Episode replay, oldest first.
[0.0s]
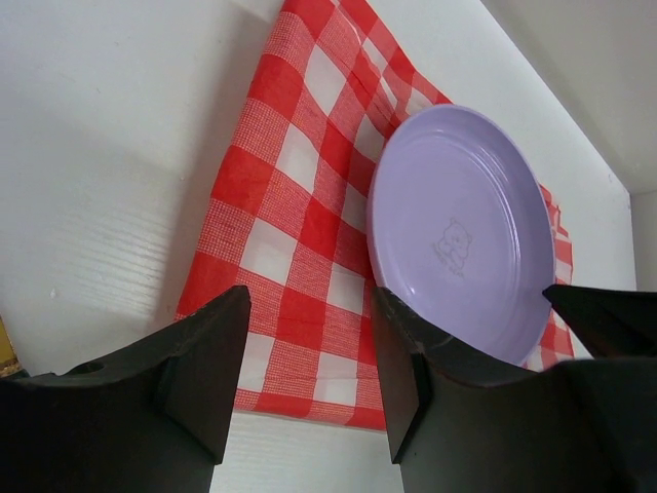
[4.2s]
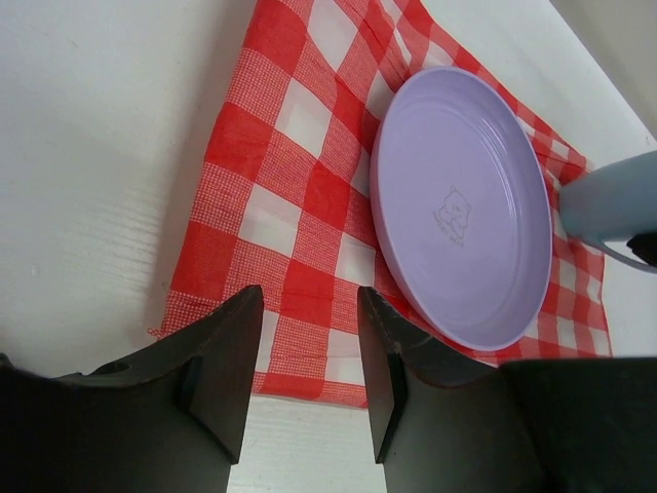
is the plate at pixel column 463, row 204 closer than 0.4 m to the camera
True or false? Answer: True.
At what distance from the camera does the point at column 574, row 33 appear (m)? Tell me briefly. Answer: 0.519 m or so.
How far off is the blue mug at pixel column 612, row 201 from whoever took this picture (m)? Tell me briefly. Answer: The camera is 0.360 m from the blue mug at pixel column 612, row 201.
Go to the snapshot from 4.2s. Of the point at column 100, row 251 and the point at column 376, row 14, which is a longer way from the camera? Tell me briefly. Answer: The point at column 376, row 14 is deeper.
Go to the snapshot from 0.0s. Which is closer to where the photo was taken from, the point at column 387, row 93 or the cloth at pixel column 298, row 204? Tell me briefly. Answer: the cloth at pixel column 298, row 204
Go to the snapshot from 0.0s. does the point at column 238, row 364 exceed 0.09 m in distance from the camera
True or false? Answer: True.
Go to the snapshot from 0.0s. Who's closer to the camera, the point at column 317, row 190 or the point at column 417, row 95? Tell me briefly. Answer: the point at column 317, row 190
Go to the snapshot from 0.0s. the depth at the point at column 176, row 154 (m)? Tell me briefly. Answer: It's roughly 0.210 m from the lens.
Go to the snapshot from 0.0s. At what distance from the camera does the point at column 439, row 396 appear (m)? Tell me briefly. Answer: That's 0.065 m.
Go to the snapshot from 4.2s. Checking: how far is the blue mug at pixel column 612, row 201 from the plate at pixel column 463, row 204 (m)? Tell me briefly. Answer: Best guess: 0.164 m.
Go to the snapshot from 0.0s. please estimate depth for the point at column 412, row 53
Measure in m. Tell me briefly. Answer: The camera is 0.361 m from the point at column 412, row 53.
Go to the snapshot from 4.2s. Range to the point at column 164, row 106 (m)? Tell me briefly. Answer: About 0.191 m from the camera.
